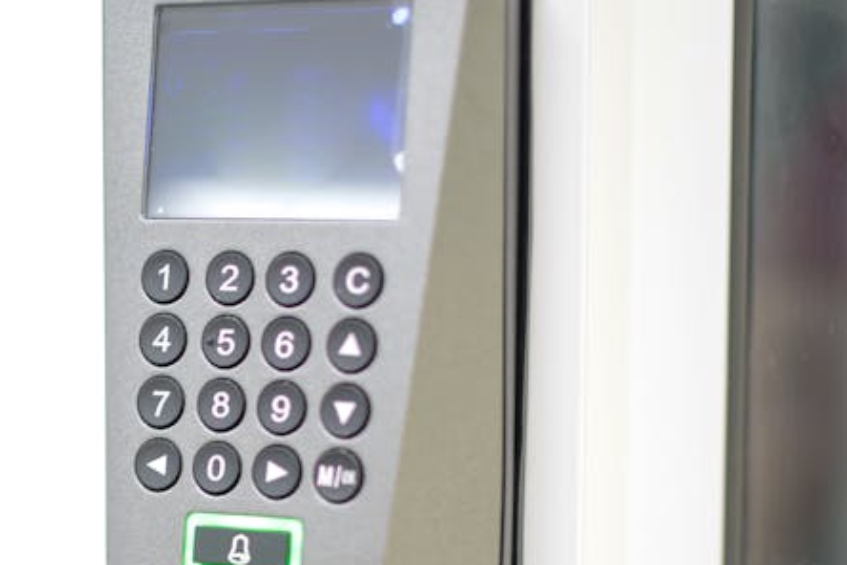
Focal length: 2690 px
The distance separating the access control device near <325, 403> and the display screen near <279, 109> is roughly 6 centimeters.
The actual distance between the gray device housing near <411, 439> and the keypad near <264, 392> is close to 3 centimeters.
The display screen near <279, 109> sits 49 centimeters from the camera.
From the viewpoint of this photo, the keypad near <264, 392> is 49 centimeters away.
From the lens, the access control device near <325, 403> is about 48 centimeters away.
